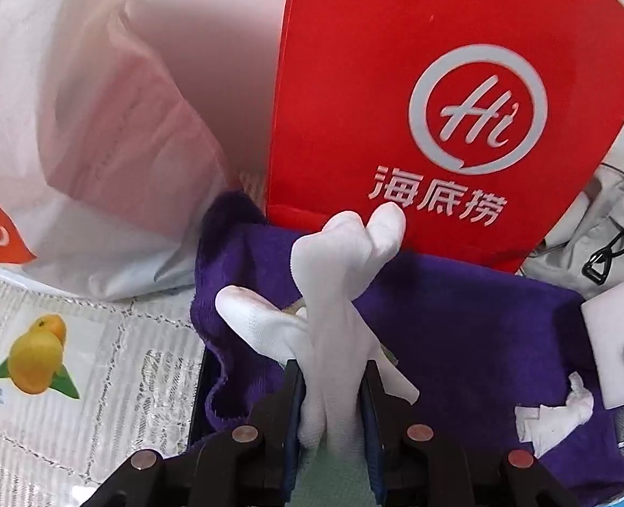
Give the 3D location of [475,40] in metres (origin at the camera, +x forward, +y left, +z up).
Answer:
(0.127, -0.078, 0.110)

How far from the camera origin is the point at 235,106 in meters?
0.278

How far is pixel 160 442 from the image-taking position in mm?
164

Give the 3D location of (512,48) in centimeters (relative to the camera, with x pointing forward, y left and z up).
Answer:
(12.5, -10.0, 11.0)

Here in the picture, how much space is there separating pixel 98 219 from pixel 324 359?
0.125m

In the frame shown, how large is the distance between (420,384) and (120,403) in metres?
0.205

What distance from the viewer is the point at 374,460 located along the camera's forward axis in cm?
6.8

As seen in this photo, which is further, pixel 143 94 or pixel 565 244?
pixel 565 244

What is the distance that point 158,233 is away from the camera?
18.4 cm

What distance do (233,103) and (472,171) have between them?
0.210 meters

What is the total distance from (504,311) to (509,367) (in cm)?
5.1

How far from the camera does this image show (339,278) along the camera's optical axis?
0.119m

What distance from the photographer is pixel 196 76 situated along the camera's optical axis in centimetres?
25.5

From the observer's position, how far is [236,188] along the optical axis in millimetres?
234

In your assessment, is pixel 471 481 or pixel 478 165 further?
pixel 478 165

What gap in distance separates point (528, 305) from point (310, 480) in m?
0.258

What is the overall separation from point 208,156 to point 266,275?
90 millimetres

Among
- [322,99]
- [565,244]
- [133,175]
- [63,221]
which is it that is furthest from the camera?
[565,244]

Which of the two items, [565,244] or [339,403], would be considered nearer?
[339,403]

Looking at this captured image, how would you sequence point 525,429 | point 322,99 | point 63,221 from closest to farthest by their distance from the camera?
point 63,221 < point 322,99 < point 525,429

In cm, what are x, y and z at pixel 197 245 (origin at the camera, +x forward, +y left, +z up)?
(21.8, 7.8, 0.7)

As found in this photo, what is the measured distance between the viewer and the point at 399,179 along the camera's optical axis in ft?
0.657

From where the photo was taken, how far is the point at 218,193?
223mm
